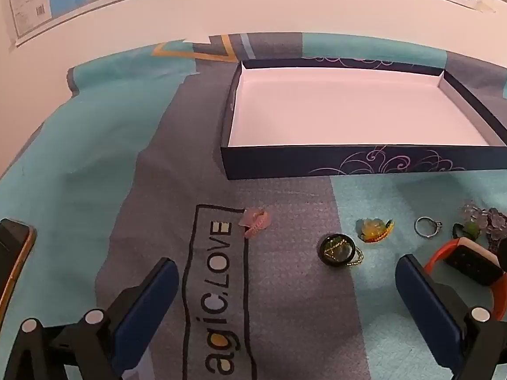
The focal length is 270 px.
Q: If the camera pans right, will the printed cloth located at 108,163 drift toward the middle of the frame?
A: no
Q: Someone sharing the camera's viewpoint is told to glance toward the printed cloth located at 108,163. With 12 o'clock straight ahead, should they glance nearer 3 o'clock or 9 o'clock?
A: 9 o'clock
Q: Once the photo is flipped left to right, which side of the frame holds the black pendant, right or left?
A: left
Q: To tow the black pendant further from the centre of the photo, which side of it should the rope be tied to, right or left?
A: right
